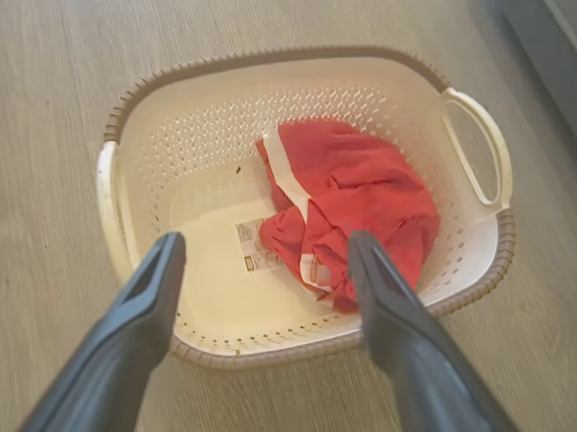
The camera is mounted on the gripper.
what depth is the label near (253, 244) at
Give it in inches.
17.0 inches
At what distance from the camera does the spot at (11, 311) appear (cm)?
37.9 centimeters
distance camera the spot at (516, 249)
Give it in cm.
50.2 centimeters
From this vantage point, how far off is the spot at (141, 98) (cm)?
30.0 centimeters
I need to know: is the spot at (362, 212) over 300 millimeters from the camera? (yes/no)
yes
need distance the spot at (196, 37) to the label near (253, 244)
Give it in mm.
281 millimeters
